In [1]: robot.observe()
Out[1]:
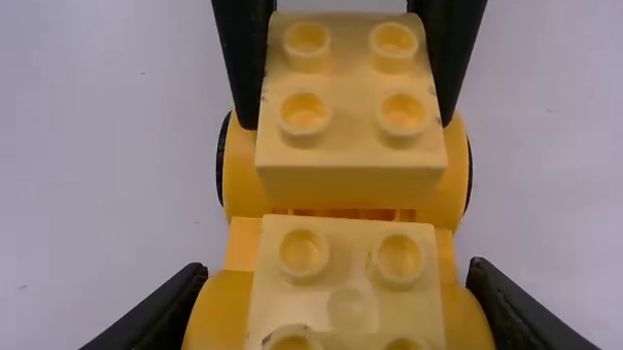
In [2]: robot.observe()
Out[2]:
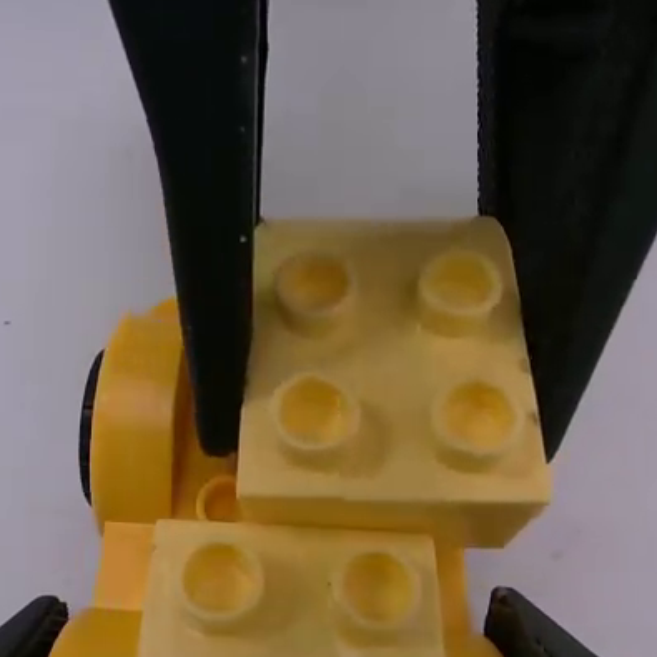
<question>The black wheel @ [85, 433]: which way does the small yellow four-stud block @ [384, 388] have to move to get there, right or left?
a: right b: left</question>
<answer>b</answer>
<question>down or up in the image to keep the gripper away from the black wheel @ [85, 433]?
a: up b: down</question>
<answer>b</answer>
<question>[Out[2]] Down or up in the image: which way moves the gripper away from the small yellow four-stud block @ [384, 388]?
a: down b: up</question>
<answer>a</answer>
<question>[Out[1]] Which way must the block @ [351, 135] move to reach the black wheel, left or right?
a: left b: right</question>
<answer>a</answer>
